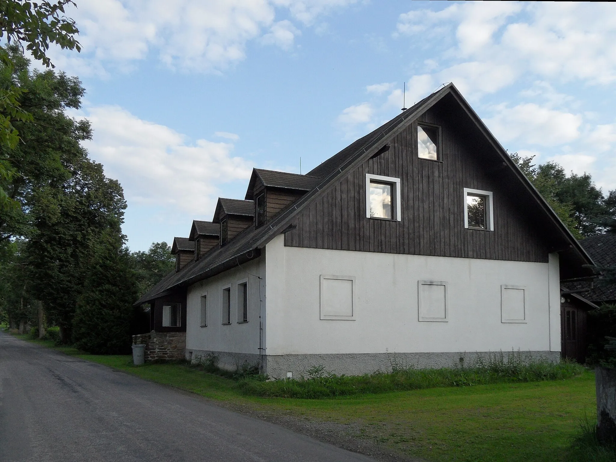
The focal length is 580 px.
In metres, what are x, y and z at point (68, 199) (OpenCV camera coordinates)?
(-15.92, -2.07, 38.59)

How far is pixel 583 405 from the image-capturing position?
11992mm

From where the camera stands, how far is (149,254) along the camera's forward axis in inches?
2901

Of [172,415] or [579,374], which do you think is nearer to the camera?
[172,415]

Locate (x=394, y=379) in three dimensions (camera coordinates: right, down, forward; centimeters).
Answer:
(236, 406, 1586)

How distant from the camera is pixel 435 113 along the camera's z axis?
19.7 meters

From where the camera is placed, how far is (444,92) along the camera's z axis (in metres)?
18.9

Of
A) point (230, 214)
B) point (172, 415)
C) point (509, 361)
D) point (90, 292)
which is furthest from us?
point (90, 292)

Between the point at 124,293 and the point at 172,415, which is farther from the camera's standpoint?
the point at 124,293

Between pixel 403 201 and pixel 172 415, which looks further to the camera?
pixel 403 201

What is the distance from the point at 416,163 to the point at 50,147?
672 inches

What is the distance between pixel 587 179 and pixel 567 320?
3340 centimetres

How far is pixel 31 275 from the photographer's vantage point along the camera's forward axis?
40.9m

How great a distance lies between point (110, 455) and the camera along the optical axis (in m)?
7.84

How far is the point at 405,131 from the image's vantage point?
19.0 meters

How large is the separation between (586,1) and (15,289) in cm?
6907

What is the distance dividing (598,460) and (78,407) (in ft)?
32.9

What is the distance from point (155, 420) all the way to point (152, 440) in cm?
193

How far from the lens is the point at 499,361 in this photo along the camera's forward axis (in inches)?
739

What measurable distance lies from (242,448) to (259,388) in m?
6.38

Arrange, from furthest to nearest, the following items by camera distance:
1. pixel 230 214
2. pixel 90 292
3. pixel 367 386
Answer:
pixel 90 292, pixel 230 214, pixel 367 386

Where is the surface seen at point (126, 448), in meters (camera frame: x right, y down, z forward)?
(-2.56, 3.08, 8.21)

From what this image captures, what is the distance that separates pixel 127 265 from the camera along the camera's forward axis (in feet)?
121
